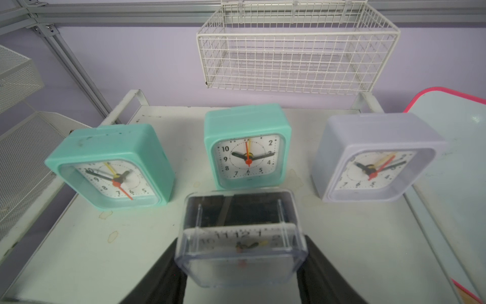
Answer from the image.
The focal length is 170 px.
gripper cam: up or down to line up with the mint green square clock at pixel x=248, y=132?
Up.
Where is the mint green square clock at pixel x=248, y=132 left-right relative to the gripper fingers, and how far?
Right: 0.5 cm.
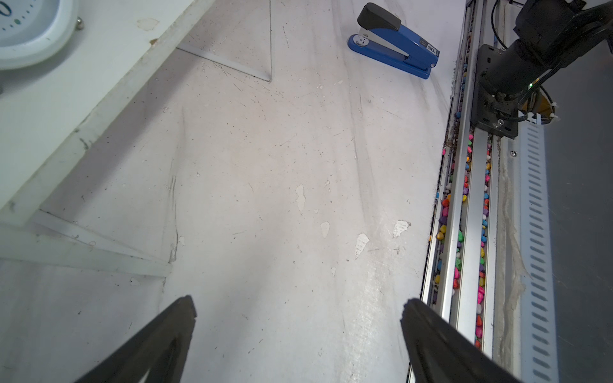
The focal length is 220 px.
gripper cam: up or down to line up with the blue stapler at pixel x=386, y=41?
Up.
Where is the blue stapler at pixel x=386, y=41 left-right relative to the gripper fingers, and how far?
Right: 14.6 cm.
